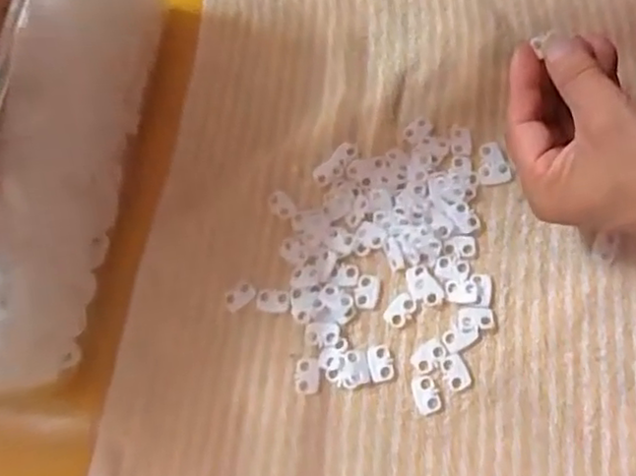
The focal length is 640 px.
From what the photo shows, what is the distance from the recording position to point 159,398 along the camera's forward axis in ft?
1.190

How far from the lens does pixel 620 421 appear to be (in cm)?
29.9

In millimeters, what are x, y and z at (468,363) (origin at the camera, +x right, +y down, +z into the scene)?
(79, 65, 327)

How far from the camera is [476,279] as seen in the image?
338mm

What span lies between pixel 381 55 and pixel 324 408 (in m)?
0.210

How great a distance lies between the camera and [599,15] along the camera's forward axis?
0.368m

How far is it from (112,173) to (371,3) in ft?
0.616

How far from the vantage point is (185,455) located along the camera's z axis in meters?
0.351

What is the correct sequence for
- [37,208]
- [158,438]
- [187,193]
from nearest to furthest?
[37,208] → [158,438] → [187,193]

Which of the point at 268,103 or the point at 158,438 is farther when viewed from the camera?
the point at 268,103

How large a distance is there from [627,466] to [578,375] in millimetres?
48

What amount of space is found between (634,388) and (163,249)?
0.883 ft

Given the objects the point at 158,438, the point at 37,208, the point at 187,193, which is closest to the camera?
the point at 37,208

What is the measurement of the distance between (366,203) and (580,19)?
7.11 inches

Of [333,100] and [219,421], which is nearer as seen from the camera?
[219,421]

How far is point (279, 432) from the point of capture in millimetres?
343

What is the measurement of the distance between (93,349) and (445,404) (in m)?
0.195

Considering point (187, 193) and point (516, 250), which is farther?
point (187, 193)

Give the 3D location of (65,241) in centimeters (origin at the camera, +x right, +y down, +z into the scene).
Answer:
(-12.2, 0.0, 34.8)

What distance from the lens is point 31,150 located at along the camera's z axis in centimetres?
31.2

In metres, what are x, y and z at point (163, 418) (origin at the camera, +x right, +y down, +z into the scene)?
(-0.076, 0.093, 0.359)

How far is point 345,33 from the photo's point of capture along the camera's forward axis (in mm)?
410

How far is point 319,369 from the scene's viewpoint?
1.128 feet
